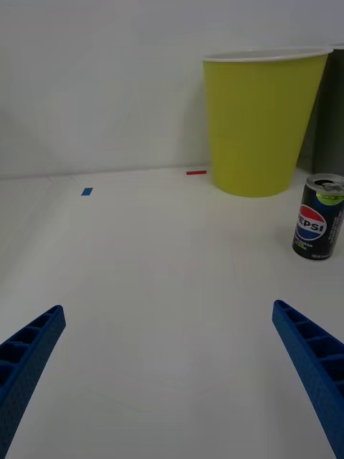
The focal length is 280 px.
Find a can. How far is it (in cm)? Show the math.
Pixel: (318, 226)
Opposite edges: (312, 259), (330, 173)
Span in the image = sqrt((330 - 312)^2 + (259 - 173)^2) = 88 px
Physical span: about 11.4 cm
Distance from the camera = focal length * physical span / span in the image = 280 * 11.4 / 88 = 36.3 cm
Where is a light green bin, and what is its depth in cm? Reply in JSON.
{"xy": [261, 122], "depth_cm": 44.9}
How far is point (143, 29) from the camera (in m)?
0.526
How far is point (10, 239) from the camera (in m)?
0.484
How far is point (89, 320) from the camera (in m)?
0.322
